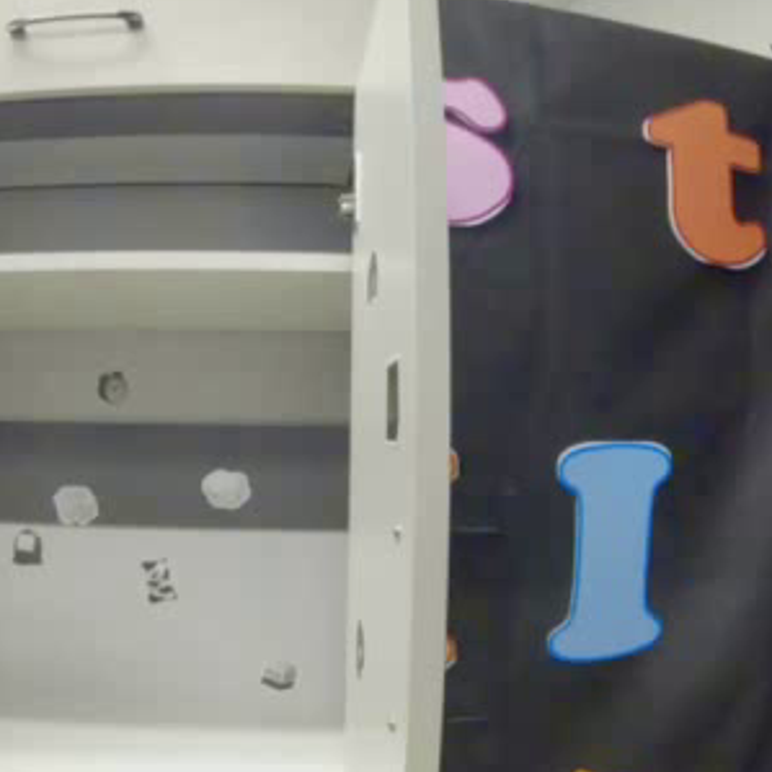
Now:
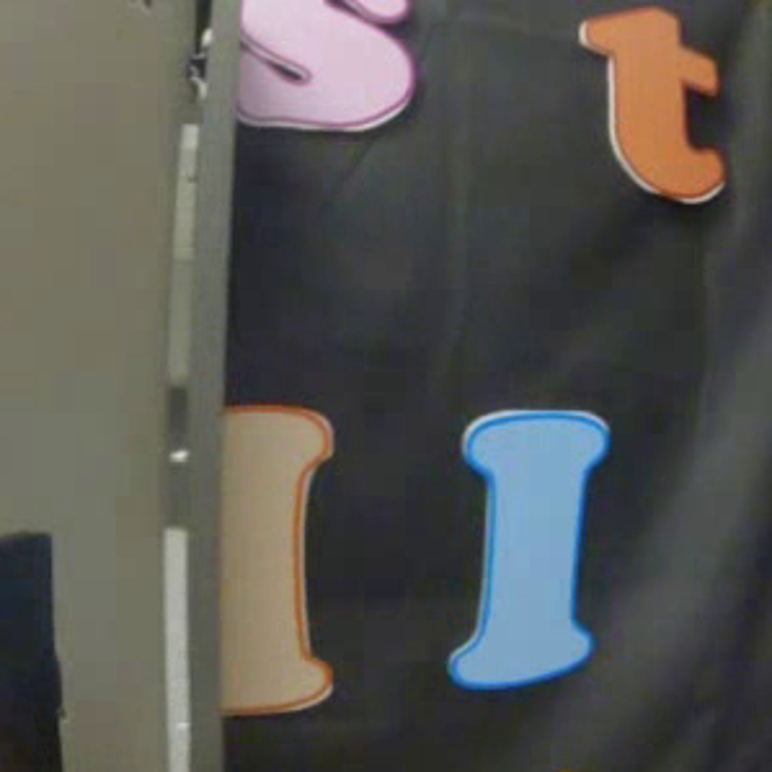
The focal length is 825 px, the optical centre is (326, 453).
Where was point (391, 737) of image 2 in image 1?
[502, 698]
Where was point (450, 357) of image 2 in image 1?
[545, 400]
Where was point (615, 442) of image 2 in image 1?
[677, 466]
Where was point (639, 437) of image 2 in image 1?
[696, 461]
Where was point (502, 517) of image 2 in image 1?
[587, 526]
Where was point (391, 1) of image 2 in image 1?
[492, 113]
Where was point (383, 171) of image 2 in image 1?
[491, 255]
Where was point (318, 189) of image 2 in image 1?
hidden
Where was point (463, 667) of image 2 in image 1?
[558, 644]
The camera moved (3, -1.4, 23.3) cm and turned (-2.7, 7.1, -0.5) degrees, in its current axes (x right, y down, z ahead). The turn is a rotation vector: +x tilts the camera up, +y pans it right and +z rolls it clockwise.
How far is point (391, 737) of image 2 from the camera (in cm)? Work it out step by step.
Match in image 1: (502, 698)
Lens distortion: too large to triangulate
Depth by eye ≈ 76.8 cm
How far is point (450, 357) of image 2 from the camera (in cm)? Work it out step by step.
Match in image 1: (545, 400)
Lens distortion: too large to triangulate
Depth by eye ≈ 75.7 cm
